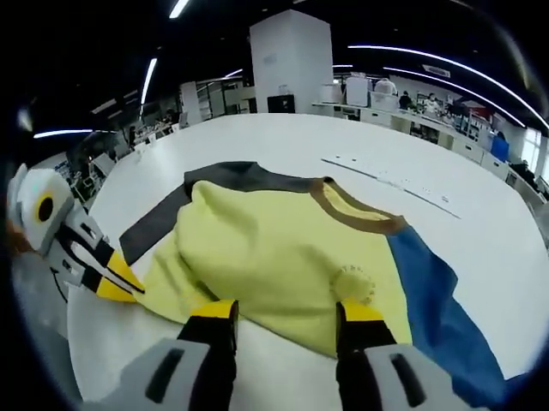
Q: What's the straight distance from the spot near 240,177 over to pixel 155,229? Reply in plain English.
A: Measured in 3D, the distance from the spot near 240,177 to pixel 155,229 is 15.7 cm.
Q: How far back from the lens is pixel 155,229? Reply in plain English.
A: Pixel 155,229 sits 21.6 cm from the camera.
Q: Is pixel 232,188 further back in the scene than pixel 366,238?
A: yes
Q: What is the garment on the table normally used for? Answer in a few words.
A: Wearing on the upper body.
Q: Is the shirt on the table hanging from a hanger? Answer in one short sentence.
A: No, the shirt is lying on the table.
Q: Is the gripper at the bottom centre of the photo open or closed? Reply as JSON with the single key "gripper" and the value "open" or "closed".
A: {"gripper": "open"}
